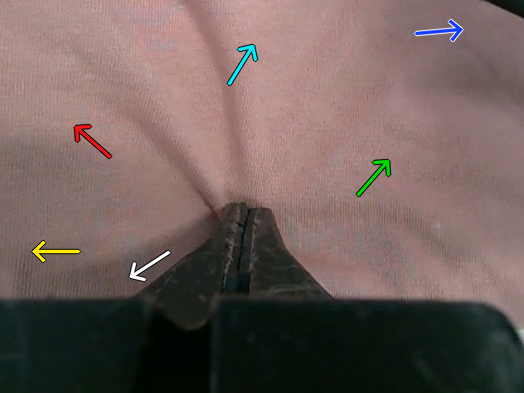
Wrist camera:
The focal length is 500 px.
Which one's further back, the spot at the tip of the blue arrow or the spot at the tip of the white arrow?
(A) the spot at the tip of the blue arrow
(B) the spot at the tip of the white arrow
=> A
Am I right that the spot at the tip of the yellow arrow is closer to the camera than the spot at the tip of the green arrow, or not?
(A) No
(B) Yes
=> B
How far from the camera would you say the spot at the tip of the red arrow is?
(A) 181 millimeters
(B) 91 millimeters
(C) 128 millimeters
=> C
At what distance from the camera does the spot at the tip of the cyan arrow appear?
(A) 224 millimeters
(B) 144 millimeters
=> B
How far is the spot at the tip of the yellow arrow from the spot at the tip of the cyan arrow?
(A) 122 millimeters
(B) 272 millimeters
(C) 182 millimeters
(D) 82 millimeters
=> D
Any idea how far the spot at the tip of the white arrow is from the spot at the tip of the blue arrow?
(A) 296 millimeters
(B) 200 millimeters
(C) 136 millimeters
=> C
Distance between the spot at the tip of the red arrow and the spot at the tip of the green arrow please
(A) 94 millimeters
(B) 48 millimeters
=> A
